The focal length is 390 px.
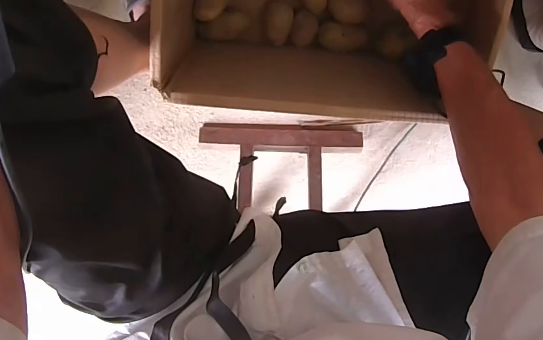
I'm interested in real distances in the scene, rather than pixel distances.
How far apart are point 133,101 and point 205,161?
18.7 cm

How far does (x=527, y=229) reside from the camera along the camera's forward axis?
25.7cm

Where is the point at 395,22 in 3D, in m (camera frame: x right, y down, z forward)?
(0.195, -0.226, 0.553)

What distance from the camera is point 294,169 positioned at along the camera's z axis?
30.91 inches

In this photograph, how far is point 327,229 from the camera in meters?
0.42

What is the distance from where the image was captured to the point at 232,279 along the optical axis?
37.0 centimetres

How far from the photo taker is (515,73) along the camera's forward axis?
686 millimetres

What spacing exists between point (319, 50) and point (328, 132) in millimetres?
166

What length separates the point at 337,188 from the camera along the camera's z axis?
82.4 cm

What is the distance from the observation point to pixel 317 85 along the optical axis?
506 mm

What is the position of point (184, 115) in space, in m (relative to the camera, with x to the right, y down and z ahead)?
(-0.165, -0.101, 0.718)

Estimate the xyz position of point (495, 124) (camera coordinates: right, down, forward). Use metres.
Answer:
(0.211, -0.037, 0.321)

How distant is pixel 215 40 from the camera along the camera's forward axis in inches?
23.24

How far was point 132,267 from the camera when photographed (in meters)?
0.31
